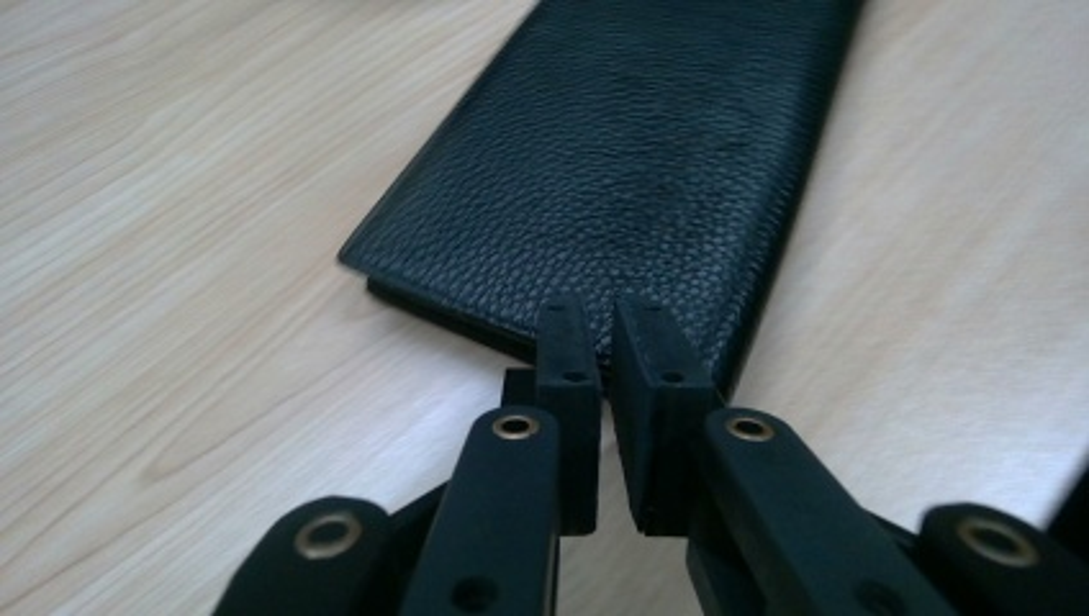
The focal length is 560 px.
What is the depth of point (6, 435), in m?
0.141
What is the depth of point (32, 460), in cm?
13.7
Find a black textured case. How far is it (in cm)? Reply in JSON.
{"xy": [602, 180], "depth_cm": 14.6}
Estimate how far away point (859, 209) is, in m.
0.145
